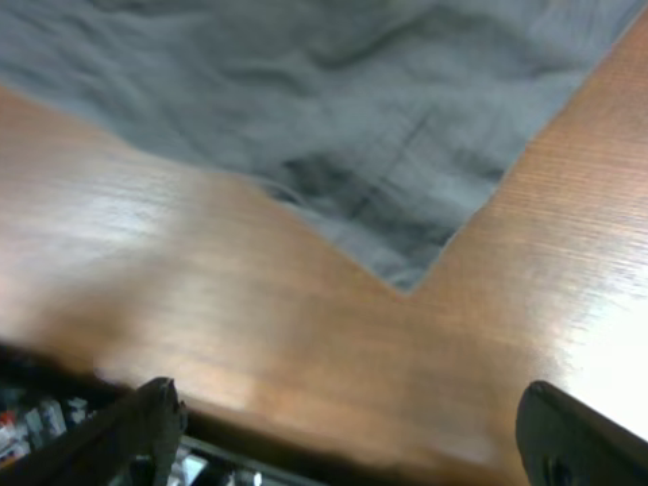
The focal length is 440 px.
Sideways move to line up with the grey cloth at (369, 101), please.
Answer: Right 1.0 centimetres
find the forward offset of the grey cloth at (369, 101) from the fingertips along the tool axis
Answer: 16.8 centimetres
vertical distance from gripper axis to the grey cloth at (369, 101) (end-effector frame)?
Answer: Up 4.2 centimetres
